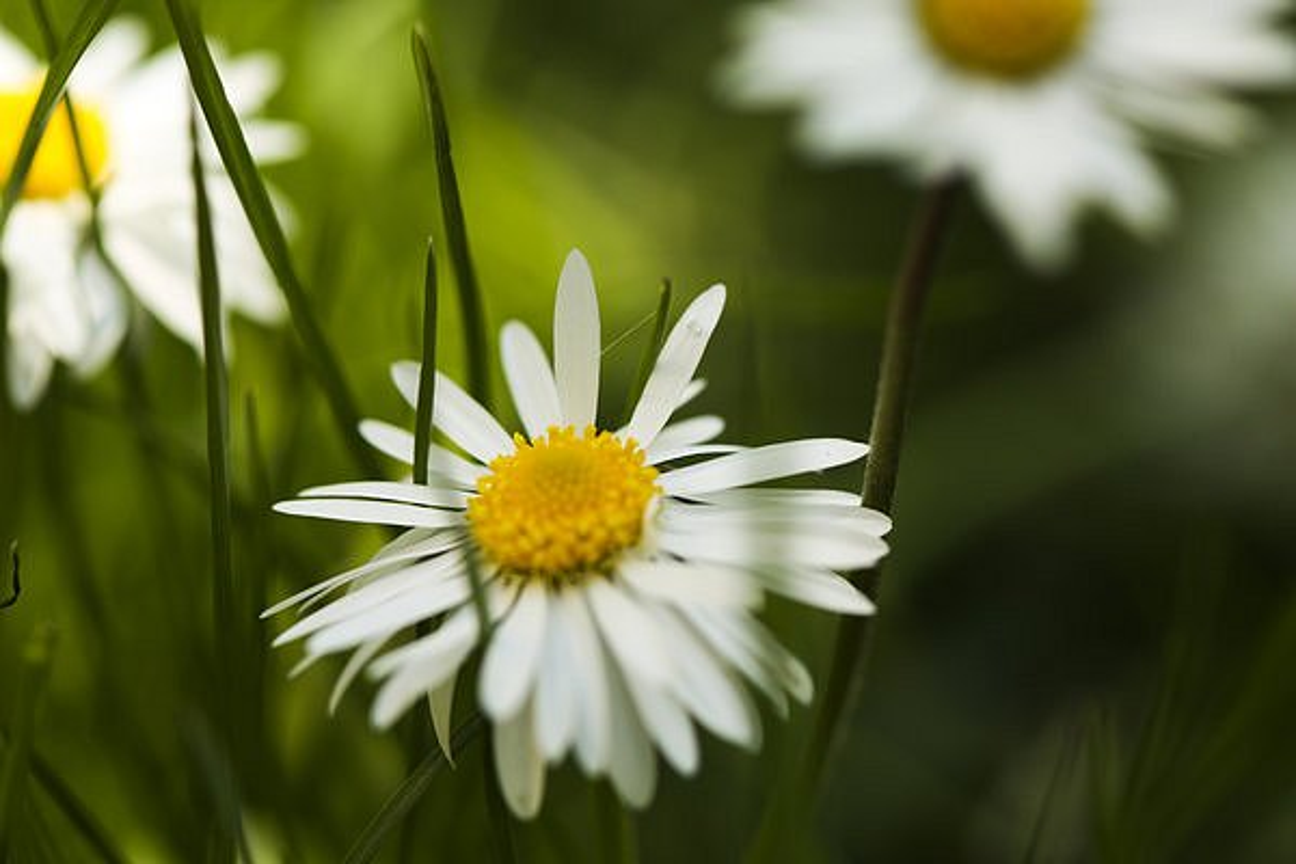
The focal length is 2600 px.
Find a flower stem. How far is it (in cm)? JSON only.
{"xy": [878, 497], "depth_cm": 10.5}
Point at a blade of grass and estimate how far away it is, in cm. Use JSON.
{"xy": [454, 225], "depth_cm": 10.9}
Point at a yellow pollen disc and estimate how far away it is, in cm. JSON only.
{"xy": [562, 502], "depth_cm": 10.1}
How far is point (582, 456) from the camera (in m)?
0.105
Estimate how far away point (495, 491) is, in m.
0.105
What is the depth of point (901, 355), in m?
0.110
